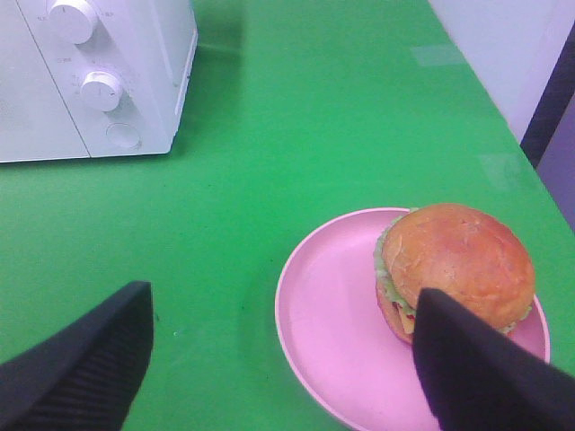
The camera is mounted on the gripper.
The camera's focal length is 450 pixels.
[request] Of the burger and the pink plate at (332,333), which do my fingertips lie closer to?
[reply] the burger
